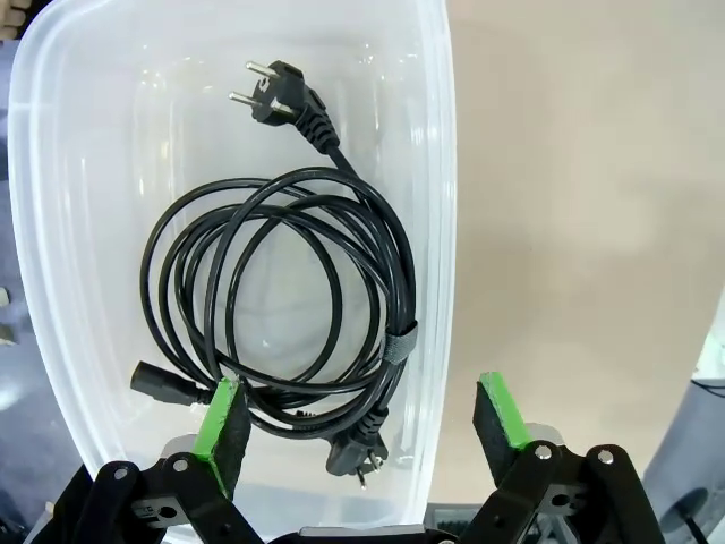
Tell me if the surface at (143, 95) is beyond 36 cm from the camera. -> no
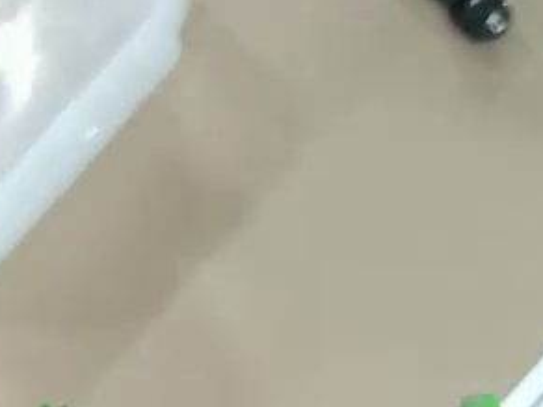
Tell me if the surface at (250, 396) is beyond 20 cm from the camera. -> yes
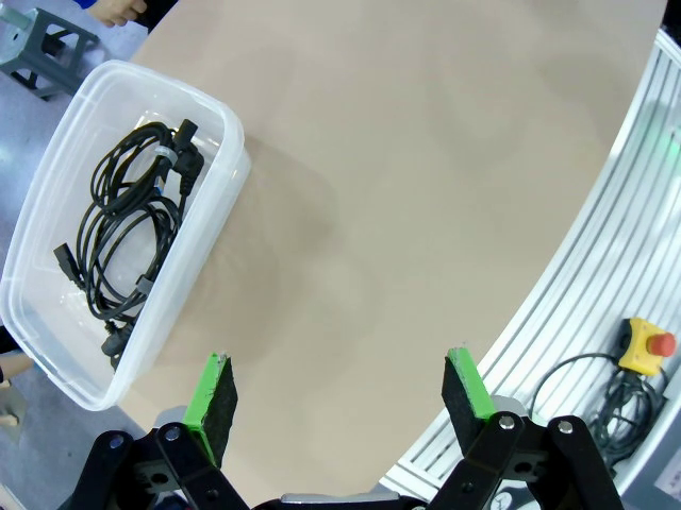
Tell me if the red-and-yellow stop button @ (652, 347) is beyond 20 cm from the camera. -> yes
